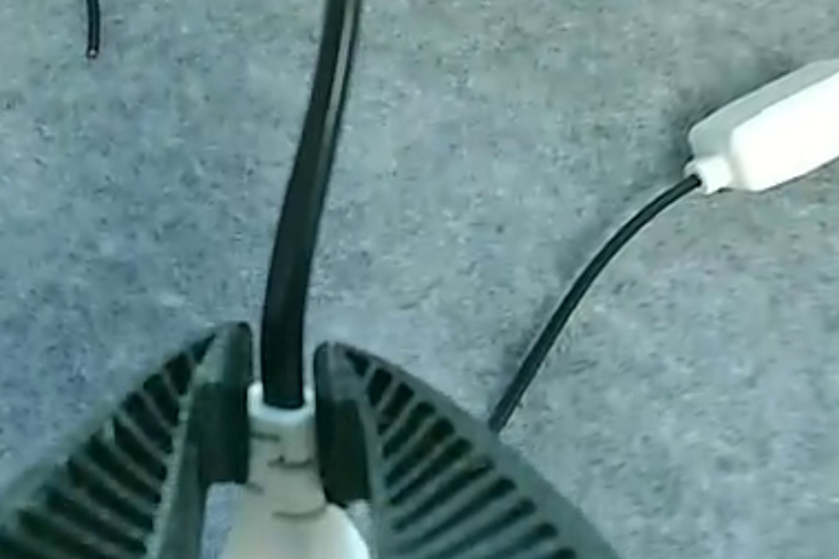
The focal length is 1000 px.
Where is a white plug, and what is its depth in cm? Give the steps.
Pixel: (831, 107)
Edge pixels: (771, 85), (811, 171)
Size in pixels = √((811 − 771)² + (171 − 85)²) = 95 px
Physical size ≈ 2.8 cm
Distance = focal length × physical size ÷ size in pixels = 1000 × 2.8 ÷ 95 = 29.5 cm
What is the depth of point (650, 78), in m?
0.33
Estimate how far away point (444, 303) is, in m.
0.29
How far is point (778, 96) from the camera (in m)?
0.29
